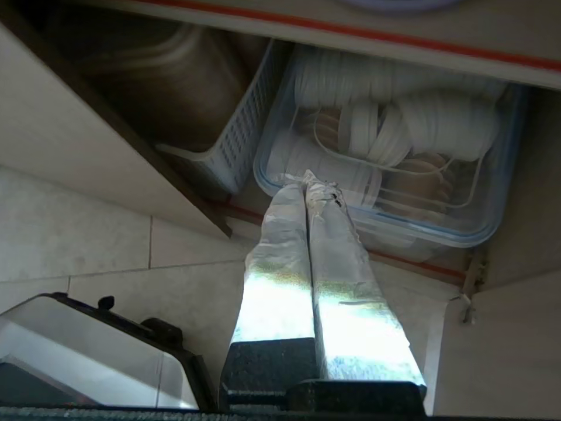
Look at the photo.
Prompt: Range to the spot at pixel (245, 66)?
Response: The depth is 57.6 centimetres.

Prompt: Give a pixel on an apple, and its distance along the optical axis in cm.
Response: This photo doesn't show any apple.

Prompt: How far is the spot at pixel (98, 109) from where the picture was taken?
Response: Approximately 31.9 centimetres.

